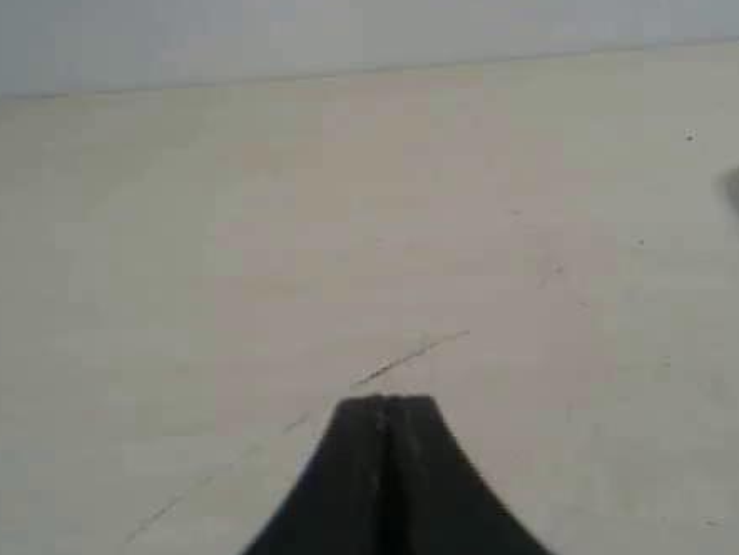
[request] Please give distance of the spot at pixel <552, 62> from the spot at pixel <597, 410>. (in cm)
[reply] Around 37.7 cm
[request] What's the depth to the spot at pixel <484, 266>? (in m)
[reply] Around 0.441 m
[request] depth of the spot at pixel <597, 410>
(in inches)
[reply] Around 13.9 in
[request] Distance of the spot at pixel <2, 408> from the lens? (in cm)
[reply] Around 38.7 cm
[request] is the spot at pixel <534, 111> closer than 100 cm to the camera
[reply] Yes
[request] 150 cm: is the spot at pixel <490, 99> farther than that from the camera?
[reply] No
